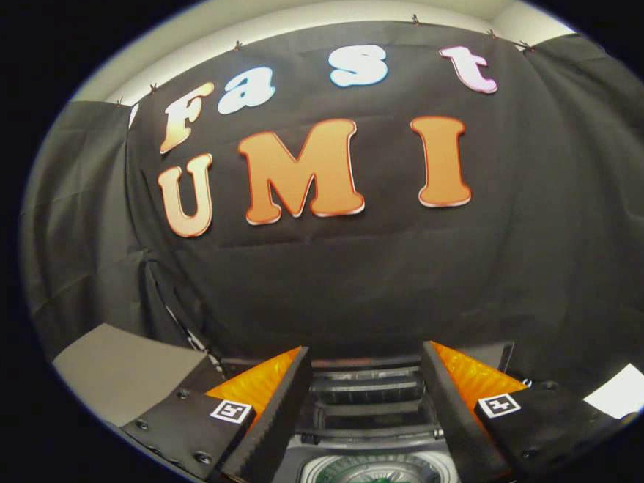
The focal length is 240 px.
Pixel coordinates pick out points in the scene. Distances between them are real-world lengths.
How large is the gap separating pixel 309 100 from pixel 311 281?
69.4 cm

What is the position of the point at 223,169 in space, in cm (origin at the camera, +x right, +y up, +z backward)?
(-36.5, 29.5, -78.2)

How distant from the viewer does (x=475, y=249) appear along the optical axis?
24.39 inches

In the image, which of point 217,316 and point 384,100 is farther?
point 217,316

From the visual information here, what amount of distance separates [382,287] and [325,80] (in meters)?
0.817

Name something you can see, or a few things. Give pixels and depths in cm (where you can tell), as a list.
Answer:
- top-loading washing machine (370, 457)
- black cloth wall (549, 259): 54.0 cm

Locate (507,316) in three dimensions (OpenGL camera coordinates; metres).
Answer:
(0.646, -0.302, -0.625)

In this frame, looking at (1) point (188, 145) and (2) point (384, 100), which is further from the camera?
(1) point (188, 145)

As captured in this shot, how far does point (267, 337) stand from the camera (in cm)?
89.6

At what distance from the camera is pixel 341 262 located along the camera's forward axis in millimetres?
736

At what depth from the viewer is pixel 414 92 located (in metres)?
0.578

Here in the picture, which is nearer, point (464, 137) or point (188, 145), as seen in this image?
point (464, 137)

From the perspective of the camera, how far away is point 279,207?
29.76 inches

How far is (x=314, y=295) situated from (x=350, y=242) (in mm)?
240

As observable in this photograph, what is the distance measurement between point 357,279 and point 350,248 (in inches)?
4.58

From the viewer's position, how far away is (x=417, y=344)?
721 millimetres

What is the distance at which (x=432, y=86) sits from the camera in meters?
0.557

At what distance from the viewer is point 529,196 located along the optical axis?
0.537 m
